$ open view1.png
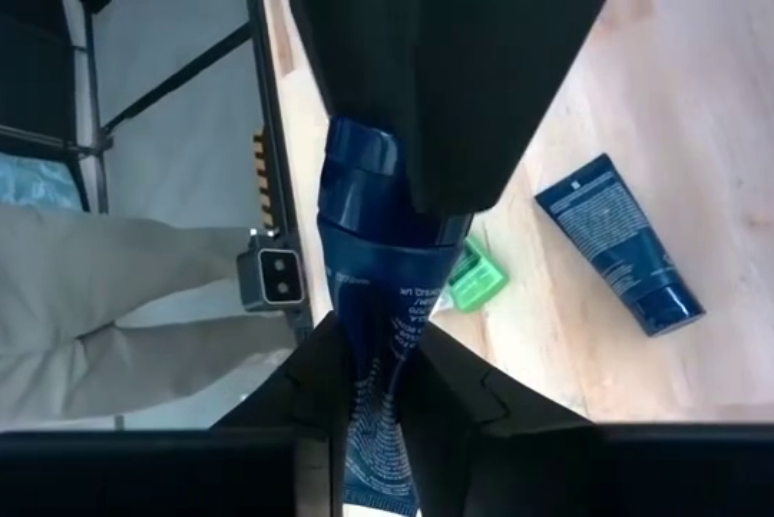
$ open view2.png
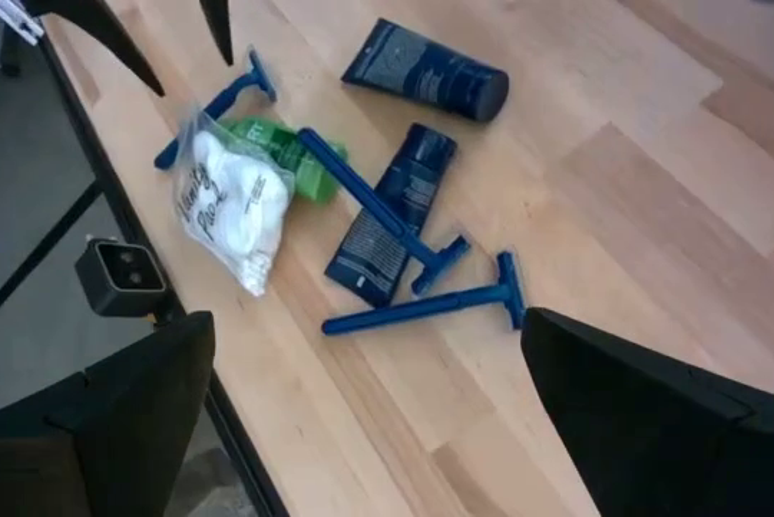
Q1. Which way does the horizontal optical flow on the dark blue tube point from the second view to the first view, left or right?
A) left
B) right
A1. B)

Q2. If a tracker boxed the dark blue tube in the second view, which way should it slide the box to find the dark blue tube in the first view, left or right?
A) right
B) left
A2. A)

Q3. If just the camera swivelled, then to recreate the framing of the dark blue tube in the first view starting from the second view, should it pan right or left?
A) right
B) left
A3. B)

